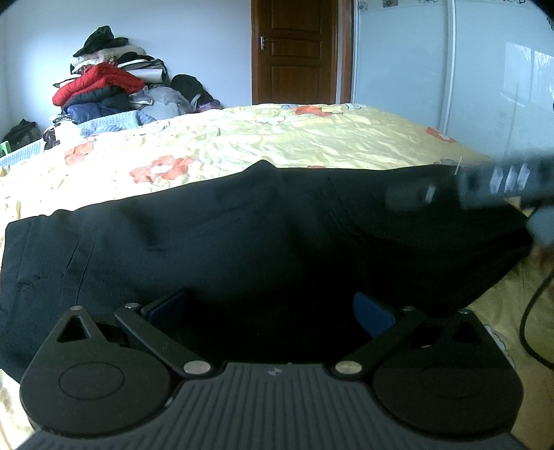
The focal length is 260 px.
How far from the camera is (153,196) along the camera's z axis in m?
0.216

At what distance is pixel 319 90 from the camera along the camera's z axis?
2.405 m

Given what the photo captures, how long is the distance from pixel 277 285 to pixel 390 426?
4.39 inches

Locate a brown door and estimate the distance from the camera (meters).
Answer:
(294, 52), 2.109 meters

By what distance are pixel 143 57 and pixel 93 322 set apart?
2.312 metres

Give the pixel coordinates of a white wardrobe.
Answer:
[433,69]

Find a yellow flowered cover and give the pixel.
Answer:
(277, 138)

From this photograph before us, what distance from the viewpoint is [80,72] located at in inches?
49.79

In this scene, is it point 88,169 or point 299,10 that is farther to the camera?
point 299,10

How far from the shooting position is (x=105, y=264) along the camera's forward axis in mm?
145

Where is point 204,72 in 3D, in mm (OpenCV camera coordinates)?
(-657, -1499, 2023)

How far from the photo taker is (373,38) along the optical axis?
104.1cm

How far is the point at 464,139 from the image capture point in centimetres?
71.4

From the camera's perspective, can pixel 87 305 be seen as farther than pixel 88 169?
No

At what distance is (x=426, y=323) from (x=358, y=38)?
1.669 metres

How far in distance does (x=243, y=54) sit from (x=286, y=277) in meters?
2.570

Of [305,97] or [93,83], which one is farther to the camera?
[305,97]

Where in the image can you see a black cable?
[523,328]

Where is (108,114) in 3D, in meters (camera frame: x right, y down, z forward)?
(-1.102, -0.780, 1.316)

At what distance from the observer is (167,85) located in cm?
182.5

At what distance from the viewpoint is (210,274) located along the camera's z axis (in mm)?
145
